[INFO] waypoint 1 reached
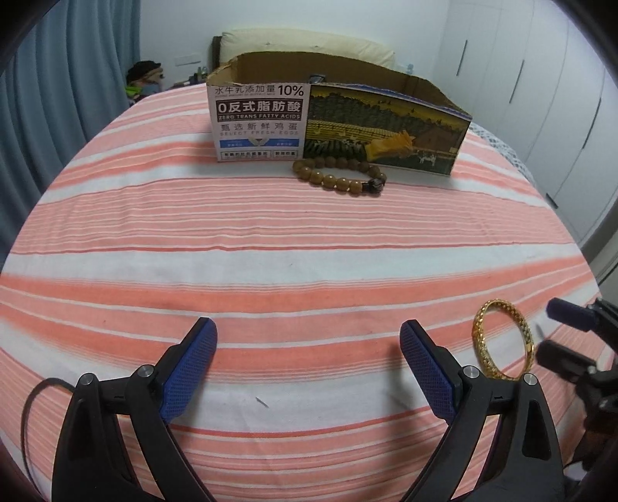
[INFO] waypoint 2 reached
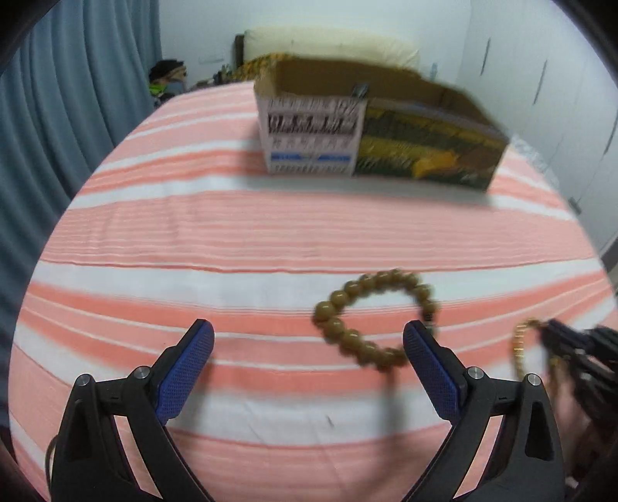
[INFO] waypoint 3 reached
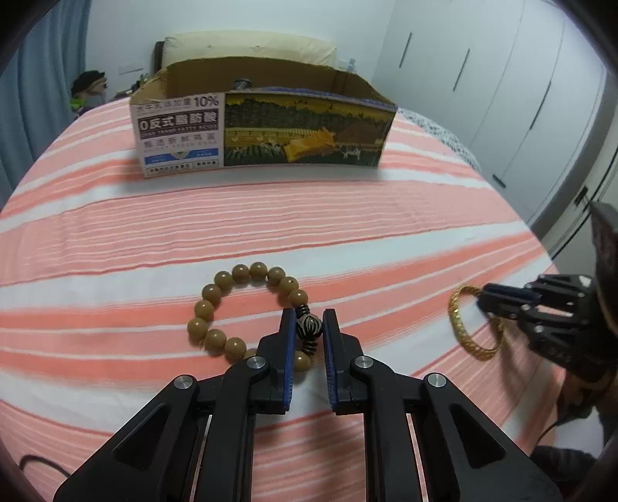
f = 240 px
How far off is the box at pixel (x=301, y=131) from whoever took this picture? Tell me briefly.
8.4 in or so.
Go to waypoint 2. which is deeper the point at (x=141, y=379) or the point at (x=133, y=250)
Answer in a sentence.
The point at (x=133, y=250) sits farther back.
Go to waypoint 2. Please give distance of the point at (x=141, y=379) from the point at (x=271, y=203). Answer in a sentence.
My estimate is 6.5 in.
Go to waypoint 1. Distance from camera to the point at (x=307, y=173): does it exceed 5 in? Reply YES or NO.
YES
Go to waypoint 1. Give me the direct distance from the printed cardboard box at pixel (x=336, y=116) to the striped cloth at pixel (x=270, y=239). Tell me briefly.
Around 5.1 in.
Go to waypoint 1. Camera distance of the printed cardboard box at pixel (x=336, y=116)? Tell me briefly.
Approximately 7.4 in.
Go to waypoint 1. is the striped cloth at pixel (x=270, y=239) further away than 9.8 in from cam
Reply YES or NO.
NO
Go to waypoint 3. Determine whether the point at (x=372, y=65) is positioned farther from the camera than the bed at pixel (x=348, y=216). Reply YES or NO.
YES
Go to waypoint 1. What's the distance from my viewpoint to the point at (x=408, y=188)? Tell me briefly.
Roughly 8.5 in from the viewpoint.
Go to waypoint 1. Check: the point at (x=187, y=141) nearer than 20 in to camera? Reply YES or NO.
YES
